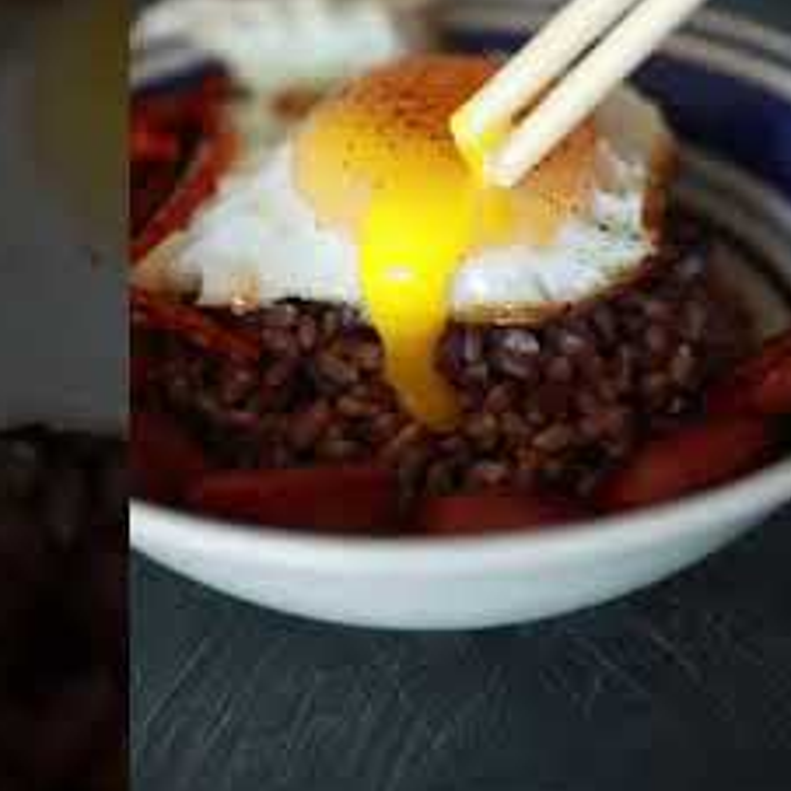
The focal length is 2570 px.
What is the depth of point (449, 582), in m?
0.557
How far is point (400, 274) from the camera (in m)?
0.575
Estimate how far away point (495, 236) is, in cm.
57.7
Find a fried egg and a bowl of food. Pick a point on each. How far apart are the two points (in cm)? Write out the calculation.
Fried egg: at (428, 218), depth: about 57.4 cm
Bowl of food: at (481, 323), depth: about 57.7 cm
Gap in the image plane: about 2.6 cm
Depth gap = 57.7 - 57.4 = 0.3 cm
Total distance = sqrt(gap in the image plane^2 + depth gap^2) = sqrt(2.6^2 + 0.3^2) = 2.6 cm
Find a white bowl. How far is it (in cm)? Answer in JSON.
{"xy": [621, 540], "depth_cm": 55.0}
